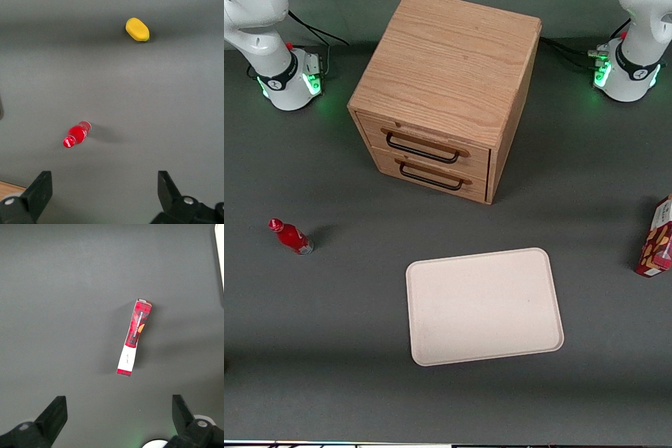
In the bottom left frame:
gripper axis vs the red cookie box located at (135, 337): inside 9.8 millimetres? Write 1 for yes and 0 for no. 0
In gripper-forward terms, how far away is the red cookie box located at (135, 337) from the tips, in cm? ~32 centimetres
